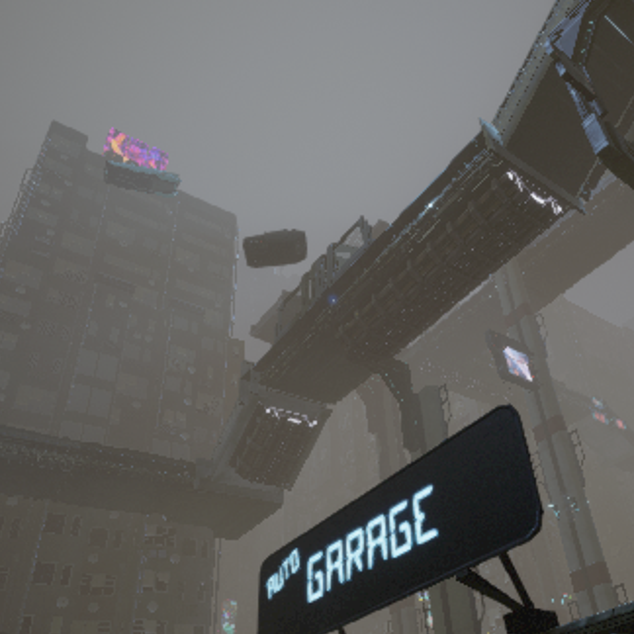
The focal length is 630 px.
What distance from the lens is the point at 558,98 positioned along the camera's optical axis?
2257 cm

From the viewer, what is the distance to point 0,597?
128 ft

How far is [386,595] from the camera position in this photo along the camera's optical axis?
9.88 metres

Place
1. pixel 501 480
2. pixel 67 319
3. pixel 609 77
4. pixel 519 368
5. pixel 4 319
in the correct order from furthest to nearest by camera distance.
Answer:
1. pixel 67 319
2. pixel 4 319
3. pixel 519 368
4. pixel 609 77
5. pixel 501 480

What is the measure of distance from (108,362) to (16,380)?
20.4 ft

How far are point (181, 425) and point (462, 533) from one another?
42893 millimetres

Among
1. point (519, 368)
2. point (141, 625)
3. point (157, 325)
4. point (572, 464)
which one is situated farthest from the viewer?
point (157, 325)

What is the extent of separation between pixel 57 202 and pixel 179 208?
12.1m

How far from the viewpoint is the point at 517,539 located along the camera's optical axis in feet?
26.0

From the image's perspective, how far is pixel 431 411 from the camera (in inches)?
1190

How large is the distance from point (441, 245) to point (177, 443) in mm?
30363

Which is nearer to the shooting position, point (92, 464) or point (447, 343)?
point (92, 464)

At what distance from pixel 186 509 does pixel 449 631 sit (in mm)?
19766

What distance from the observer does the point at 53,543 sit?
4058cm

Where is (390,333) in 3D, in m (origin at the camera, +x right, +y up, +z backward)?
(3.63, -0.82, -29.04)

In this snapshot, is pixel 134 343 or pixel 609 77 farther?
pixel 134 343

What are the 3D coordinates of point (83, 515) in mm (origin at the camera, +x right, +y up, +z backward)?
(-14241, -12697, -42345)

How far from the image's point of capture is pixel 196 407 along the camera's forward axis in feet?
174

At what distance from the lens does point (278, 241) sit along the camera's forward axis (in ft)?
111

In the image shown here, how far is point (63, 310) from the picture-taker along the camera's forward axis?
52.0 meters

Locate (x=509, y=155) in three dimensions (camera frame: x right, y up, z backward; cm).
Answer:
(730, 599, -2269)

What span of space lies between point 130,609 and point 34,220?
30.3 m

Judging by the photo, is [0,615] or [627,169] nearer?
[627,169]
